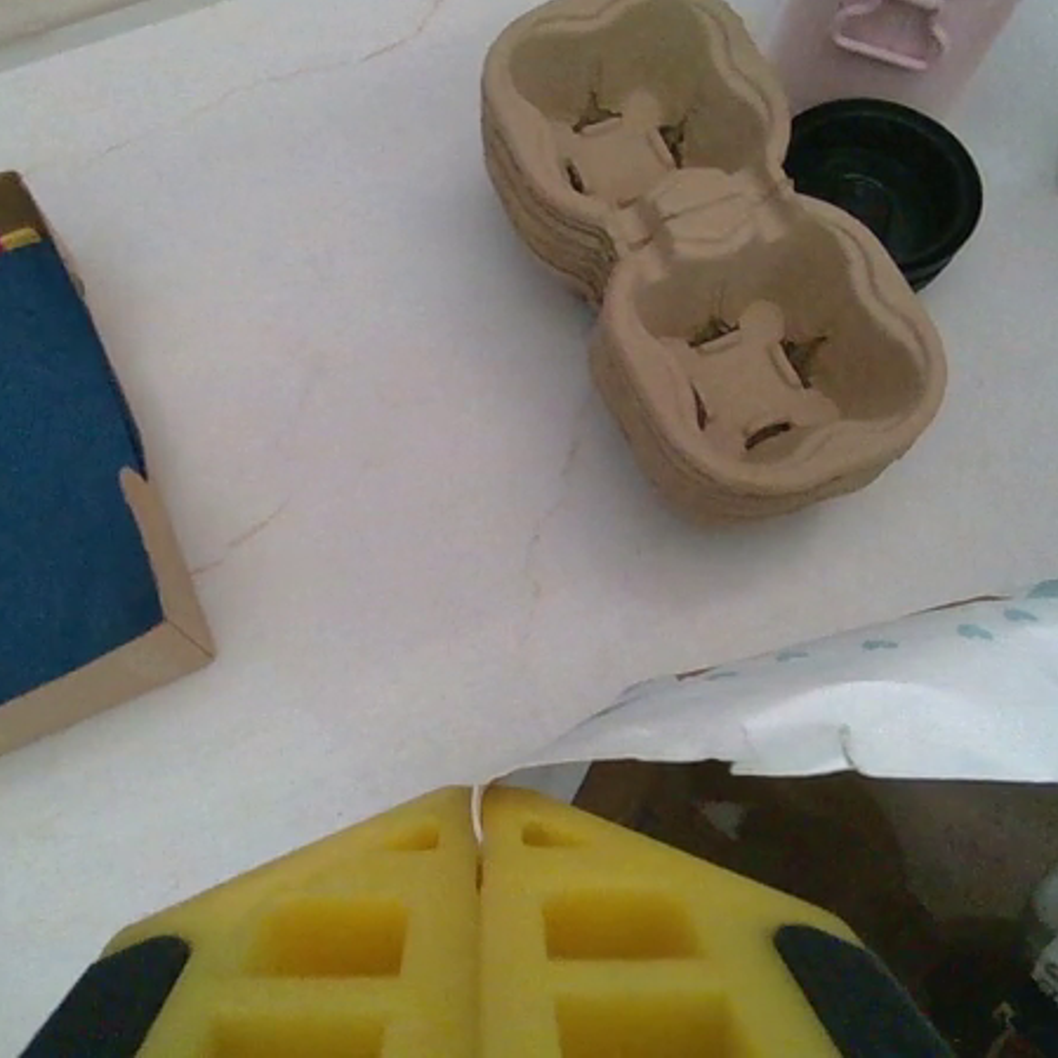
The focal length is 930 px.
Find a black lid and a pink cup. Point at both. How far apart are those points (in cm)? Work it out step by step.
Black lid: pixel (880, 161), depth ≈ 40.4 cm
Pink cup: pixel (896, 15), depth ≈ 36.3 cm
Difference across the image ≈ 4.5 cm
Depth difference = 40.4 − 36.3 = 4.1 cm
Total distance = √(difference across the image² + depth difference²) = √(4.5² + 4.1²) = 6.1 cm
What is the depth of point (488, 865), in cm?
7.3
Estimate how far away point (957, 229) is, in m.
0.38
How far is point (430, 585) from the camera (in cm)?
36.5
